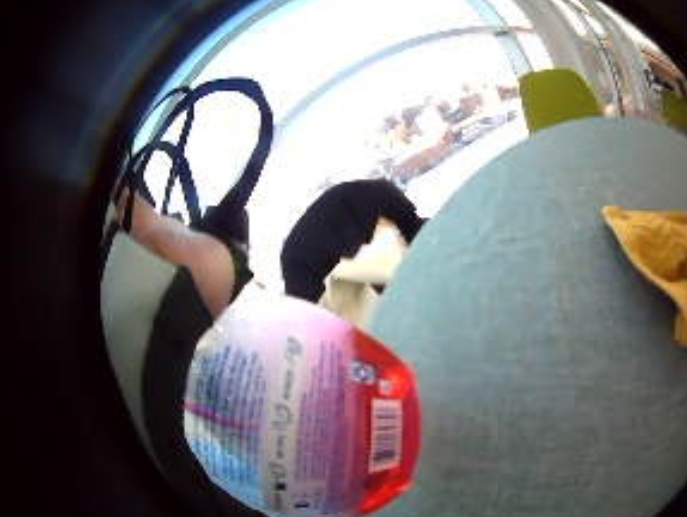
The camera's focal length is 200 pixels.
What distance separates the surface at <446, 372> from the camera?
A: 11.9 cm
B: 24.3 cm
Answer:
A
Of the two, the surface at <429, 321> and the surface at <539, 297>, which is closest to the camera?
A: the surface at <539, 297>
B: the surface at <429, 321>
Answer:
A
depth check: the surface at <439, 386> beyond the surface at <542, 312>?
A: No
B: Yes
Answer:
B
